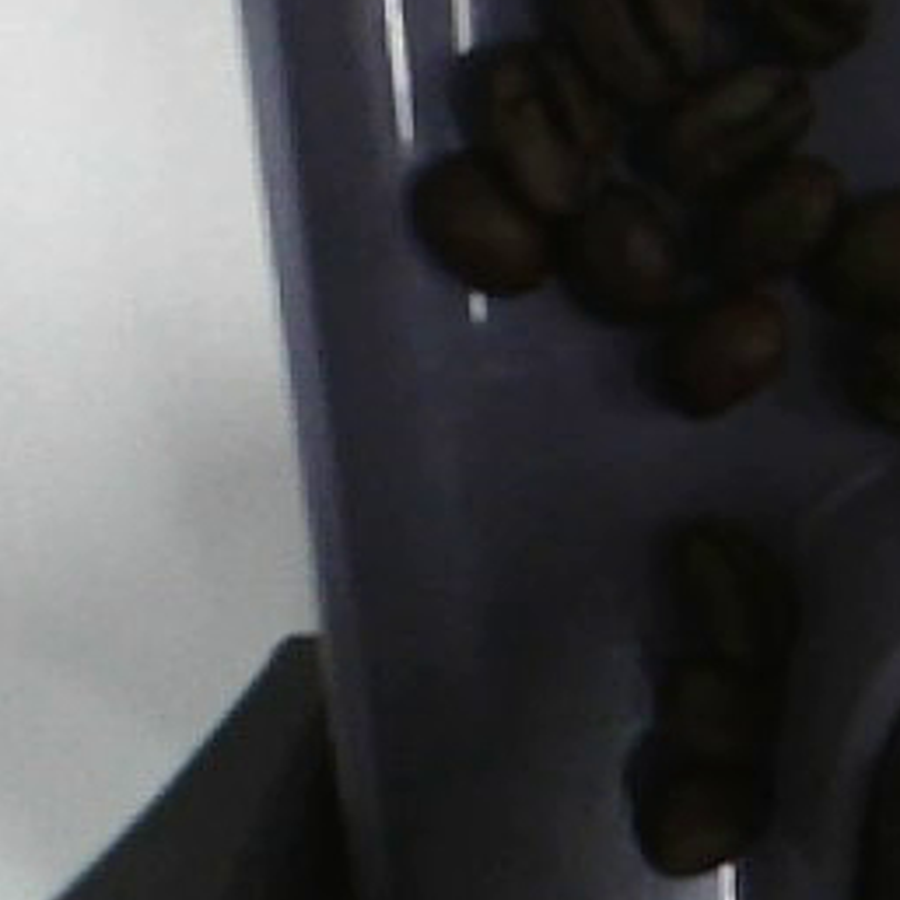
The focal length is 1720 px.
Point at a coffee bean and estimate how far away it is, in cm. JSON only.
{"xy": [471, 222], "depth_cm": 12.0}
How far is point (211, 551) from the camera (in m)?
0.13
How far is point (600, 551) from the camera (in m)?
0.13
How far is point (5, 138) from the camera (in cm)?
12.6
